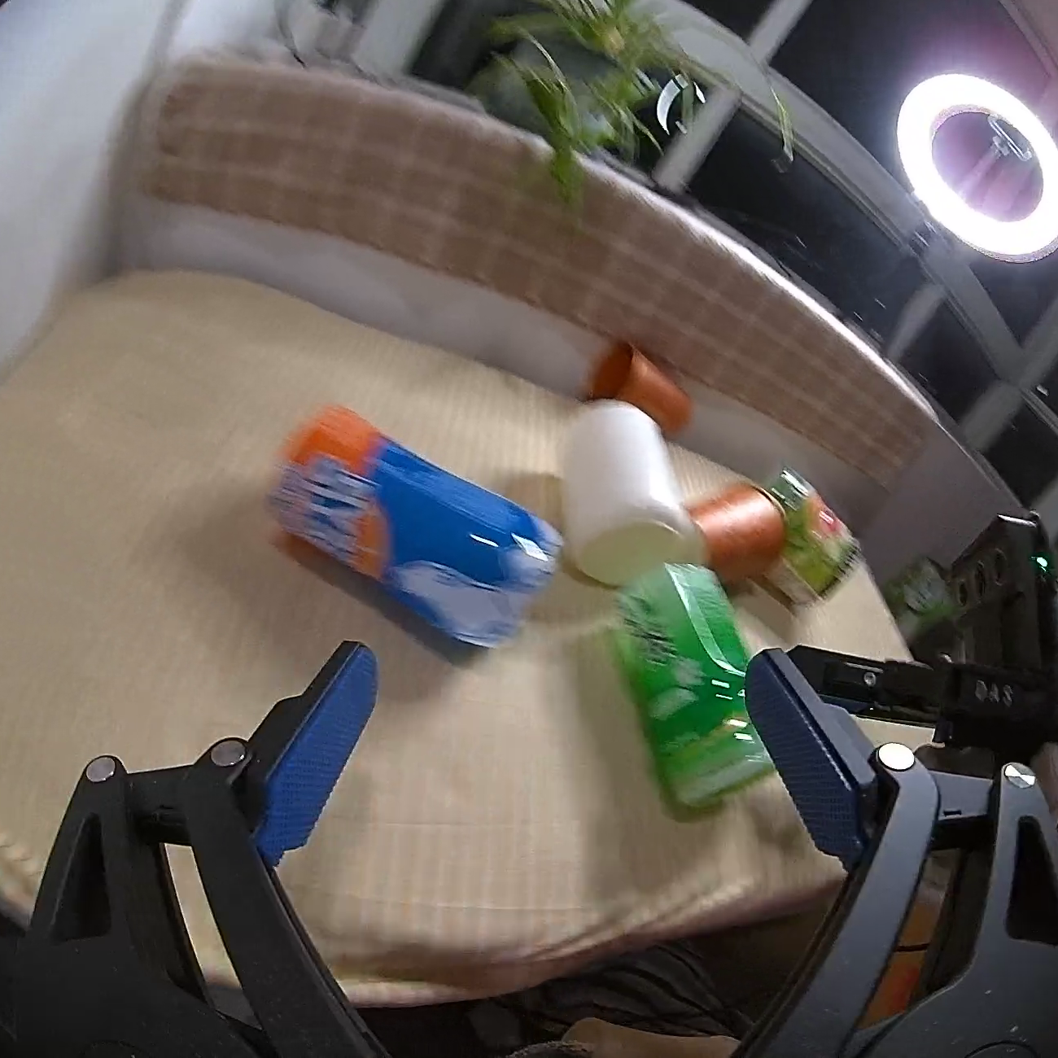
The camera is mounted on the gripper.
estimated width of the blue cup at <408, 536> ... 0.06m
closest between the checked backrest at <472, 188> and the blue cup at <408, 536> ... the blue cup
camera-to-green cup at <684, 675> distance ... 0.23m
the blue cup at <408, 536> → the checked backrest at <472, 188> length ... 0.30m
